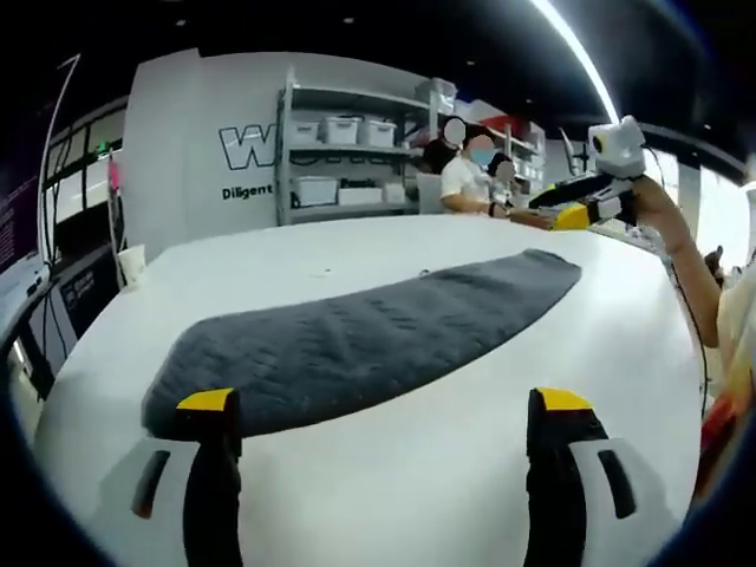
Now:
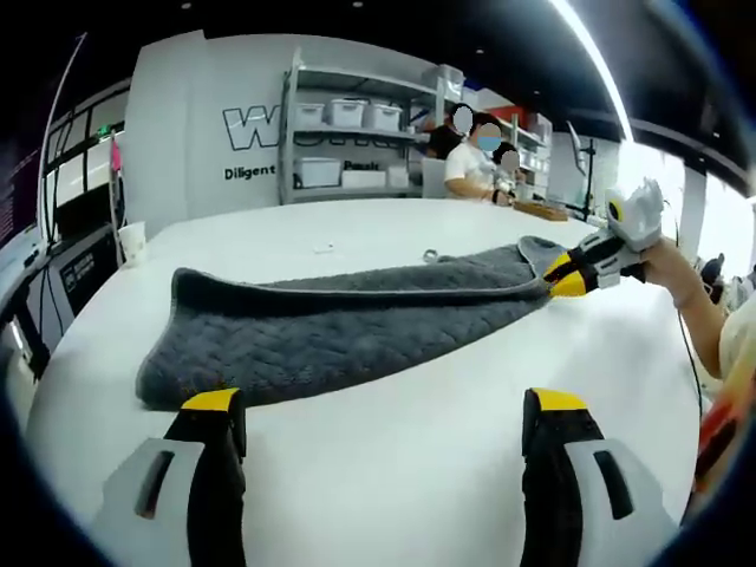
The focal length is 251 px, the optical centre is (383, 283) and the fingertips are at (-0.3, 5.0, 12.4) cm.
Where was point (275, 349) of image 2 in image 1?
[275, 379]
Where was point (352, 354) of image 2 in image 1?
[350, 382]
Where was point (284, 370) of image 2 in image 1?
[284, 400]
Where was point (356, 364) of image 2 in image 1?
[354, 391]
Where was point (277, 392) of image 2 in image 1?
[279, 421]
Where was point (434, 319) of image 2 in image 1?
[429, 343]
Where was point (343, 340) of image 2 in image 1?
[340, 368]
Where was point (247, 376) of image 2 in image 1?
[249, 405]
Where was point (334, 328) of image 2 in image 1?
[331, 357]
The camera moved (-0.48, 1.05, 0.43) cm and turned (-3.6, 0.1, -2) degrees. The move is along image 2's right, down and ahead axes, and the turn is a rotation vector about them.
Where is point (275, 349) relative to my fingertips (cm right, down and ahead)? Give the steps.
In image 1: (275, 379)
Lens distortion: too large to triangulate
Depth by eye ≈ 17.6 cm
Right of the camera ≈ -8.3 cm
Down from the camera ≈ 5.0 cm
Offset = (right, down, depth) - fingertips = (-8.3, 5.0, 17.6) - (-0.3, 5.0, 12.4) = (-8.0, 0.0, 5.2) cm
Would the fingertips close on that exact spot? no
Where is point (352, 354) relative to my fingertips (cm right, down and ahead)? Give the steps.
In image 1: (350, 382)
Lens distortion: small
Corrected for the turn = (350, 382) rotated by (3.6, -0.1, 2) degrees = (347, 363)
Disparity in y = 363 - 354 = 9 px, too small to triangulate
Depth by eye ≈ 17.7 cm
Right of the camera ≈ -2.2 cm
Down from the camera ≈ 5.2 cm
Offset = (right, down, depth) - fingertips = (-2.2, 5.2, 17.7) - (-0.3, 5.0, 12.4) = (-1.9, 0.2, 5.3) cm
Would the fingertips close on that exact spot? no
